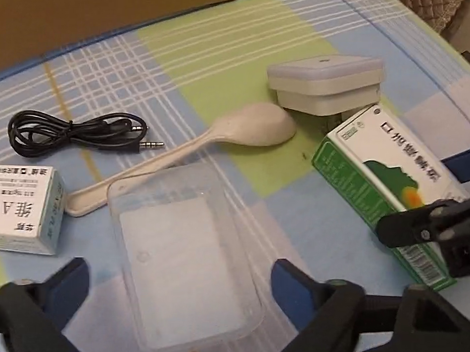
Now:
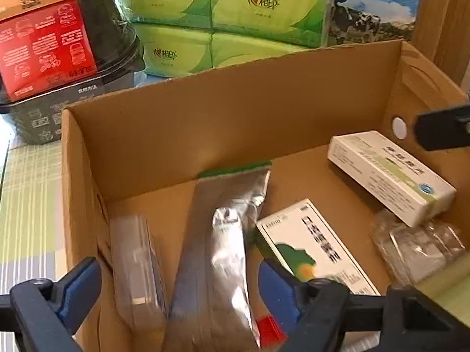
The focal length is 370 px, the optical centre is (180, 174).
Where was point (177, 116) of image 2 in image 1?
out of view
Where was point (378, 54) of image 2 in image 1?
out of view
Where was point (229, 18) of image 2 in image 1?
out of view
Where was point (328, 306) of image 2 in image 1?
on the gripper
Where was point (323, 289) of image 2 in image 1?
on the gripper
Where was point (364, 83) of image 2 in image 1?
out of view
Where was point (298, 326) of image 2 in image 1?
on the gripper
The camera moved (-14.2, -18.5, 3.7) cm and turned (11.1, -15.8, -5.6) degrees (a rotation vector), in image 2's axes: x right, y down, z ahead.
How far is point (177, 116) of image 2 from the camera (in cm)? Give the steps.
In image 1: out of view, so can't triangulate
Estimated depth ~ 31.2 cm
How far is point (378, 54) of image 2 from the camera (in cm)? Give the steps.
In image 1: out of view, so can't triangulate
Estimated depth ~ 30.9 cm
